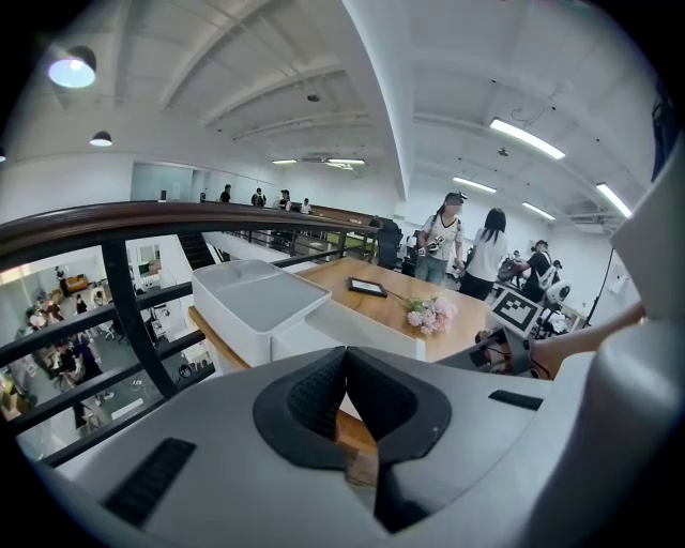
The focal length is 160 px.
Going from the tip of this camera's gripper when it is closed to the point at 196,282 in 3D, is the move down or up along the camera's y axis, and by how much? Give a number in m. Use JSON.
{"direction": "up", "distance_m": 0.036}

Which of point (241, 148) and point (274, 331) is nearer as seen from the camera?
point (274, 331)

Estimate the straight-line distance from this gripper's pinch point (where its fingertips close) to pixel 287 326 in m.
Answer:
0.16

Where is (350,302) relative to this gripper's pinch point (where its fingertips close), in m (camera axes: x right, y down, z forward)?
(0.015, 0.040, 0.398)

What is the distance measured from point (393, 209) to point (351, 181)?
5.962ft

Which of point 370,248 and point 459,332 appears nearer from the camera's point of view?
point 459,332

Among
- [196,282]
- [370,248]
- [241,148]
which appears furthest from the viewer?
[241,148]

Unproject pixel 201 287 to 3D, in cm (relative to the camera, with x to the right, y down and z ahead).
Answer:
(-26.6, 2.7, 24.7)

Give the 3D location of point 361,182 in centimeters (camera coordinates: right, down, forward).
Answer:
(63.5, -324.0, 532.4)

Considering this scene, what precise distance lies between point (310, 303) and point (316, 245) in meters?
3.17

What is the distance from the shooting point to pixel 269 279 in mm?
343

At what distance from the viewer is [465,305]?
2.390ft

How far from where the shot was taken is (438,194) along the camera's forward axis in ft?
15.14

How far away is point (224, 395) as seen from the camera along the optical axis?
4.9 centimetres

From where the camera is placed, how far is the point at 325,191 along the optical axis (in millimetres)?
5696

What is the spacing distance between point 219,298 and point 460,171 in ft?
20.28

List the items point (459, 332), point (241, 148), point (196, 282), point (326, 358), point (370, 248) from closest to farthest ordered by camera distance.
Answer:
point (326, 358)
point (196, 282)
point (459, 332)
point (370, 248)
point (241, 148)

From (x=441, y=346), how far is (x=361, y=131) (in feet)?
16.44

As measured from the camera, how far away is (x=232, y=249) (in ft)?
12.43

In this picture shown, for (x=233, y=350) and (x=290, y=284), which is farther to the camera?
(x=290, y=284)

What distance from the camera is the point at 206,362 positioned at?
7.221ft

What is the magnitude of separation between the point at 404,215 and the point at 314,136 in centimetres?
383.7

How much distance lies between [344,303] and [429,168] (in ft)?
19.00

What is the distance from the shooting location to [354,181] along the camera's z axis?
5374 mm

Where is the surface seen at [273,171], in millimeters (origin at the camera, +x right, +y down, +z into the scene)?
(-2892, -4201, 5766)

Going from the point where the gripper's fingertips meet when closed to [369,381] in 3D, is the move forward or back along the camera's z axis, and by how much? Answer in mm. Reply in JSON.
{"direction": "back", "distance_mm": 29}

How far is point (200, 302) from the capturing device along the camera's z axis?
0.866 ft
